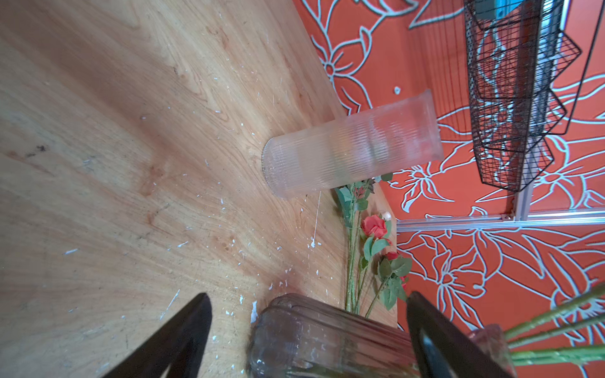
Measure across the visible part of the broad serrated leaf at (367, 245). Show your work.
True size ≈ 5.0 cm
Endpoints: (366, 259), (369, 237)
Size in pixels = √((369 - 366)² + (259 - 237)²) = 22 px
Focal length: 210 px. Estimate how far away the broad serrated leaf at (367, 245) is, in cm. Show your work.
Depth = focal length · true size / size in pixels = 210 · 5.0 / 22 = 47.7 cm
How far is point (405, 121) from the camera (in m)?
0.202
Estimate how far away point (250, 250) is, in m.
0.244
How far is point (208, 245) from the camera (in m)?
0.204
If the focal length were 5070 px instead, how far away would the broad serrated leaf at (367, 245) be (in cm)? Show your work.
Depth = focal length · true size / size in pixels = 5070 · 5.0 / 22 = 1152.3 cm
